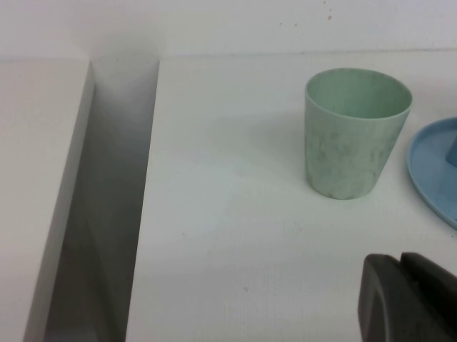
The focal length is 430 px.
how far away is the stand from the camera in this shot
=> approximately 39.8 centimeters
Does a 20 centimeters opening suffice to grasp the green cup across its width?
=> yep
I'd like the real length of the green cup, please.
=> approximately 11.0 centimeters
